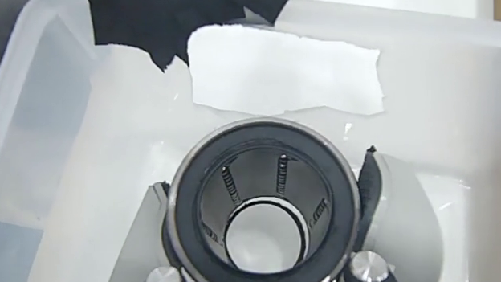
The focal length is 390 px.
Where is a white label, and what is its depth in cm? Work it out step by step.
Pixel: (287, 69)
Endpoints: (190, 69), (376, 71)
Size in pixels = sqrt((376 - 190)**2 + (71 - 69)**2) = 186 px
Physical size ~ 7.0 cm
Depth = focal length * physical size / size in pixels = 390 * 7.0 / 186 = 14.7 cm
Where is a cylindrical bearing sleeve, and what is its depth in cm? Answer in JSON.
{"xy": [197, 235], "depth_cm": 10.4}
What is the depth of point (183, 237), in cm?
10.3
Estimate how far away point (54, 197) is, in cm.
19.8
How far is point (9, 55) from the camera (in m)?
0.113
